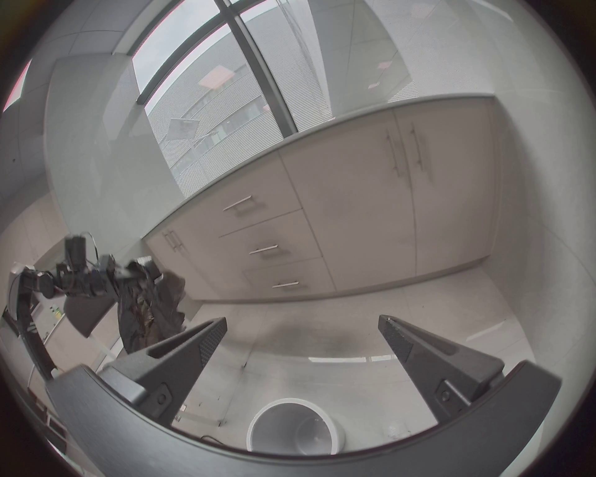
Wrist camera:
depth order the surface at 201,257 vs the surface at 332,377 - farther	The surface at 201,257
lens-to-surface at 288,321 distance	0.839 meters
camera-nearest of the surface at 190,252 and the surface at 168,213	The surface at 168,213
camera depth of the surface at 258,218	0.631 meters
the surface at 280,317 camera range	0.885 meters
